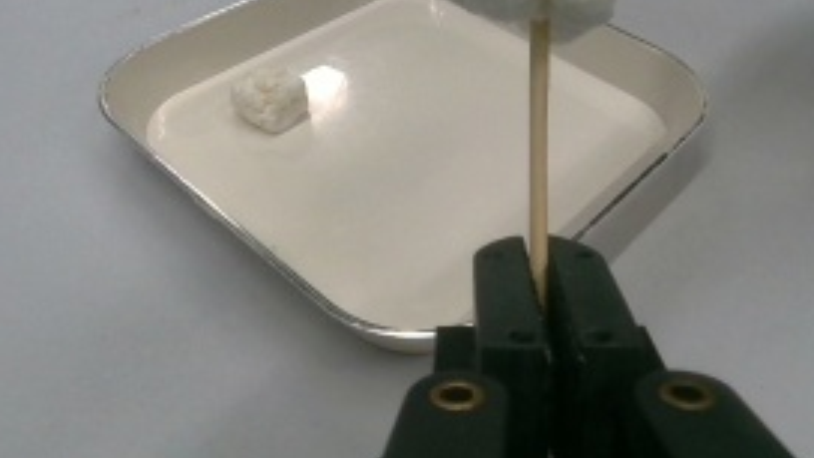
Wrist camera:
Any idea how wide the white marshmallow at (x=267, y=94) is? Answer in a sentence. -> The span of the white marshmallow at (x=267, y=94) from edge to edge is 23mm.
How far from the camera would you say the white tray is? Answer in a sentence. -> In this image, the depth of the white tray is roughly 193mm.
Please identify which of the white marshmallow at (x=267, y=94) and the thin wooden skewer at (x=540, y=31) is nearest the camera. Answer in a sentence. -> Looking at the white marshmallow at (x=267, y=94) and the thin wooden skewer at (x=540, y=31), what sits nearer the lens is the thin wooden skewer.
